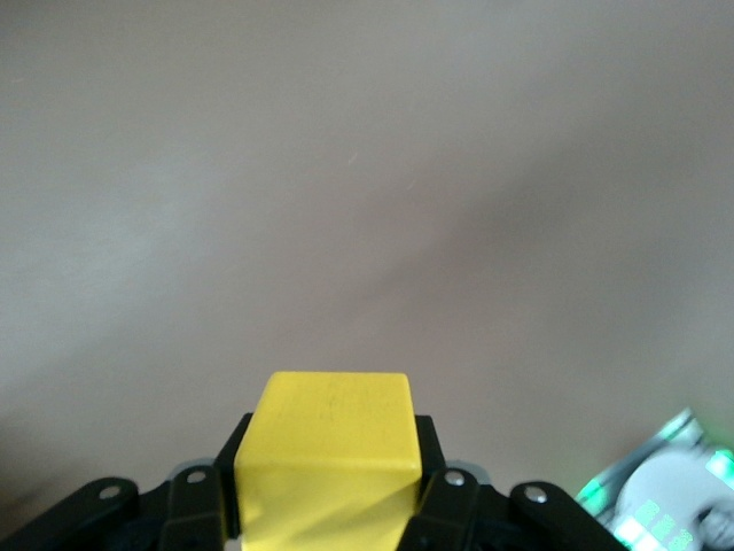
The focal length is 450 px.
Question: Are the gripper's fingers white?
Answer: No, they're black.

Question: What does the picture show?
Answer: A black gripper holds a yellow block in front of a plain greyish surface, with a pale object lit by green light at the lower right.

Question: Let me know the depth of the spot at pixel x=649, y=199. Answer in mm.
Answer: approx. 525 mm

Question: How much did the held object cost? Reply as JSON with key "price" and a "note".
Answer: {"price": null, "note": "The price can't be told from the photo."}

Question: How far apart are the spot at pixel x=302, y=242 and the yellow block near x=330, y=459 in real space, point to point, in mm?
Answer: approx. 378 mm

